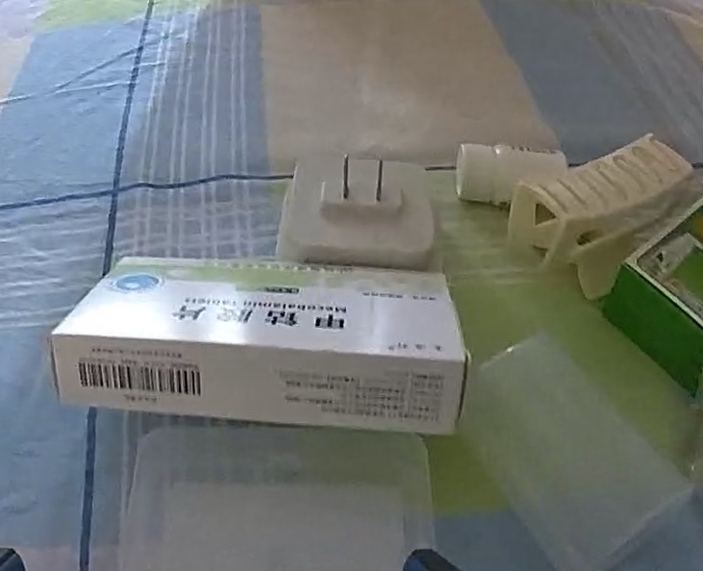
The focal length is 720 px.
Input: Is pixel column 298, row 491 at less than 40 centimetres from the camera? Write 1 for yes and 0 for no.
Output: 1
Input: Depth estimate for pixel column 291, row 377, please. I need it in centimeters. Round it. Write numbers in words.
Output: Twenty centimetres.
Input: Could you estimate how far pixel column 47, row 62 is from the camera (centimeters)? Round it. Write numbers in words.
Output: Thirty-nine centimetres.
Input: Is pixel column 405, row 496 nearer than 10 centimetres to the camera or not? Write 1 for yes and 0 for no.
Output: 0
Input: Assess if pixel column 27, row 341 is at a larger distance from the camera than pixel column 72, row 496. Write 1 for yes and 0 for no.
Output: 1
